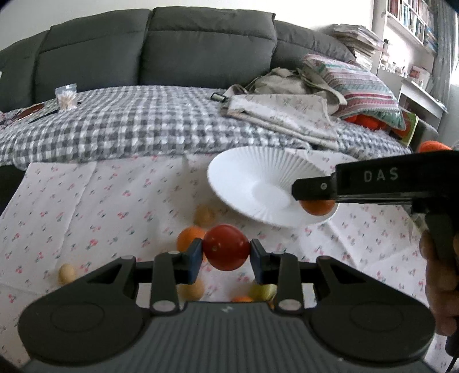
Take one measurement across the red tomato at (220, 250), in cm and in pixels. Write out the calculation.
Physical size ≈ 3.0 cm
Endpoints: (209, 262), (241, 231)
Apparent size = sqrt((241 - 209)^2 + (262 - 231)^2) = 45 px
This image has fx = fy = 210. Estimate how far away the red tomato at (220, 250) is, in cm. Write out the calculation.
Depth = focal length * physical size / apparent size = 210 * 3.0 / 45 = 14.0 cm
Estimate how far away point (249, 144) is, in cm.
45.3
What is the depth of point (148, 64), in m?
0.75
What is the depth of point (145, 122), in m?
0.42
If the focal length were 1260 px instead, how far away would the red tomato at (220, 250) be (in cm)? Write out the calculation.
Depth = focal length * physical size / apparent size = 1260 * 3.0 / 45 = 84.0 cm
